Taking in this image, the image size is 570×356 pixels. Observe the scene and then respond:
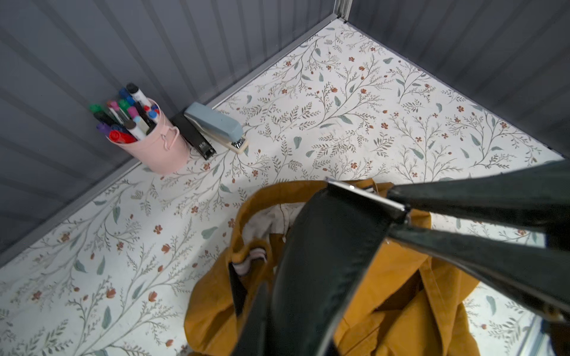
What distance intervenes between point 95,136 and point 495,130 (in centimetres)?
84.9

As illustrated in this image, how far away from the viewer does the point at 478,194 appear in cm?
6.4

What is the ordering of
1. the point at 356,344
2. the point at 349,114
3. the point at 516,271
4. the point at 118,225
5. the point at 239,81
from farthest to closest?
the point at 239,81
the point at 349,114
the point at 118,225
the point at 356,344
the point at 516,271

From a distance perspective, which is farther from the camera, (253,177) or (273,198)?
(253,177)

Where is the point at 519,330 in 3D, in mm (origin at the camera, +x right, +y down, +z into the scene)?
(382, 233, 324)

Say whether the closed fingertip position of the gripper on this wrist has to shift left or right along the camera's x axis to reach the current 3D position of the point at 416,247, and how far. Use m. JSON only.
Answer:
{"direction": "right", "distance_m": 0.051}

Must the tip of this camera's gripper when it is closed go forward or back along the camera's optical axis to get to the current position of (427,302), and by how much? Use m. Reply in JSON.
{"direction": "forward", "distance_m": 0.198}

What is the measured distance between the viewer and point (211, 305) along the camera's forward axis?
25.8 cm

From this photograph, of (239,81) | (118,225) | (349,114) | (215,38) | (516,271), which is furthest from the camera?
(239,81)

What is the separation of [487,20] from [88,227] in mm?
928

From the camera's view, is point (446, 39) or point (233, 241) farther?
point (446, 39)

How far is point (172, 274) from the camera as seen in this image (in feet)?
1.170

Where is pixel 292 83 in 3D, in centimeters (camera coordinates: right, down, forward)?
(2.1, -23.2, 52.3)

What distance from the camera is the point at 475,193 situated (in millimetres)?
65

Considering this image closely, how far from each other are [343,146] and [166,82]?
0.391 m

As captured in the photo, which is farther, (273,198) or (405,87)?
(405,87)

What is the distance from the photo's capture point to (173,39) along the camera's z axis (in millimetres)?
361

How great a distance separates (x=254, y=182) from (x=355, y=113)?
0.290 m

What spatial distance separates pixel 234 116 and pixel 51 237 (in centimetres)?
41.9

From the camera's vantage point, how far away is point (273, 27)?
1.645 ft

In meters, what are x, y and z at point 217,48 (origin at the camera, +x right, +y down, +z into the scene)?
(-0.147, -0.262, 0.431)

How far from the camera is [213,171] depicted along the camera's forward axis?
43.0cm

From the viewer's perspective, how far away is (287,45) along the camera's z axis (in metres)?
0.576

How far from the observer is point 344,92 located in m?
0.509

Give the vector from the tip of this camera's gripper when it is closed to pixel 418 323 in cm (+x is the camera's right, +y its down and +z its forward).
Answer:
(19.1, 14.5, 19.0)

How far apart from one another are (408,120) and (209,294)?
524mm

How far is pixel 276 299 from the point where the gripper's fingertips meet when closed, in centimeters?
2.1
